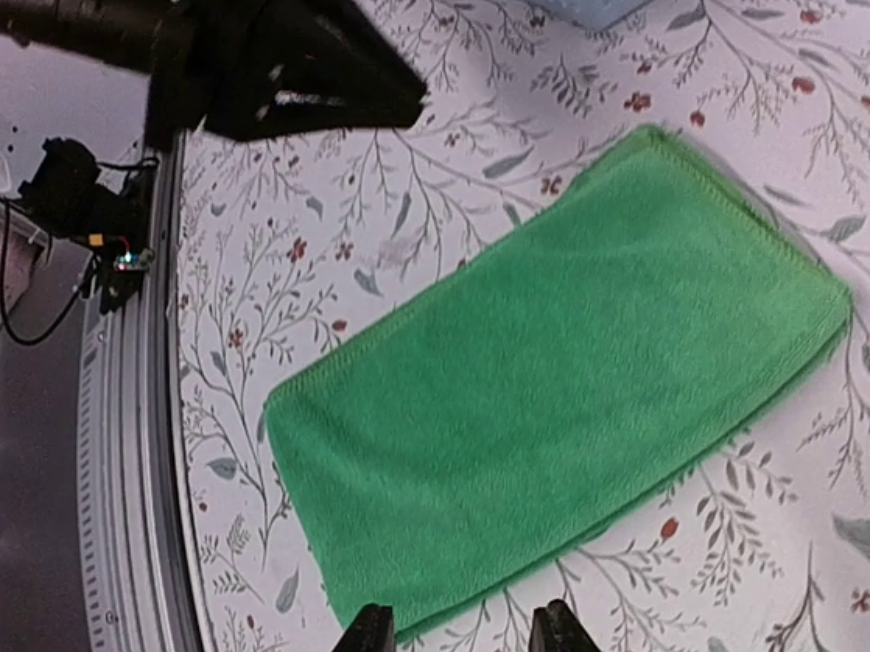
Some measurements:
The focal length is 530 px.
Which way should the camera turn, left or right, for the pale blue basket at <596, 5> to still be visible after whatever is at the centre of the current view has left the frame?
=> Right
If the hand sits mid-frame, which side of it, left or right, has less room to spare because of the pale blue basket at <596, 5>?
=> Right
